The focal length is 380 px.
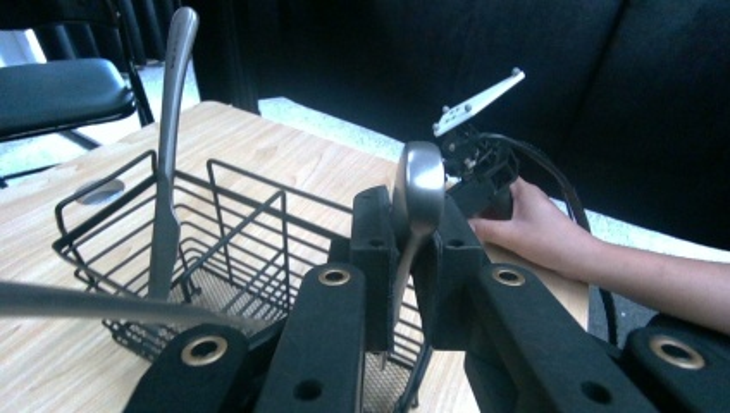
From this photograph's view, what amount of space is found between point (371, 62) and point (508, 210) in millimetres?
1088

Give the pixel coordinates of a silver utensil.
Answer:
(419, 184)

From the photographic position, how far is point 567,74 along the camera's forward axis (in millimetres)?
1016

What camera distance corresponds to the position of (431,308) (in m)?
0.082

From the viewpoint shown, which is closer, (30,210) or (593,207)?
(30,210)

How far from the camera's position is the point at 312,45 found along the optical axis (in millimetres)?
1423

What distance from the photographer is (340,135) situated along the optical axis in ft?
5.062

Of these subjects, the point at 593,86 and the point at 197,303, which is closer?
the point at 197,303

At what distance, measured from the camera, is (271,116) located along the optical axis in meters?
1.645

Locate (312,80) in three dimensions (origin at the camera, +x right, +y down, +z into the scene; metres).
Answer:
(-0.213, -0.515, 1.513)

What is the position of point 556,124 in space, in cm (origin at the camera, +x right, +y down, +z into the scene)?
(56.6, -24.3, 109.7)

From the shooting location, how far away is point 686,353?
0.183ft

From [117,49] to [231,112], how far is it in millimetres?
1820

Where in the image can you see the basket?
[216, 250]

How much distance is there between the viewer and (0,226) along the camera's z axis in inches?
14.48

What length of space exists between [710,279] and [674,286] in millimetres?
28

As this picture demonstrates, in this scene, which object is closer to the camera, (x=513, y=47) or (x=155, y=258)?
(x=155, y=258)

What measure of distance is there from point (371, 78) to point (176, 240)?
4.000ft

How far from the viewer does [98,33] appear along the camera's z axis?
1.833 meters
